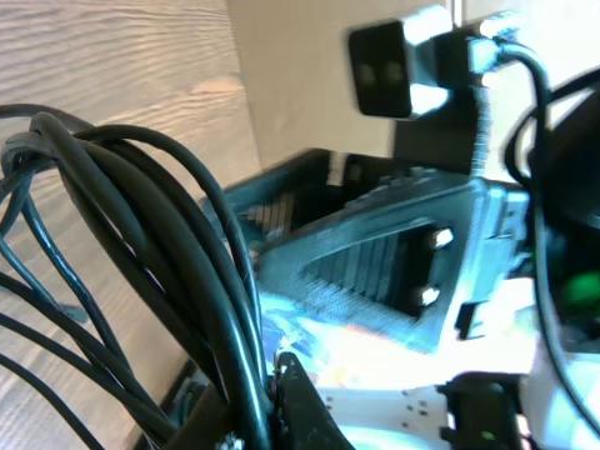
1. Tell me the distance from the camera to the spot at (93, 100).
The camera sees the spot at (93, 100) at a depth of 445 millimeters.
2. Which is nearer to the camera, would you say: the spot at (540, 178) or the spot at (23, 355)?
Of the spot at (540, 178) and the spot at (23, 355), the shallower in depth is the spot at (540, 178).
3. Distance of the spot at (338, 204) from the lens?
The distance between the lens and the spot at (338, 204) is 216 millimeters.
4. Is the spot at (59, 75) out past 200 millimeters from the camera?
Yes
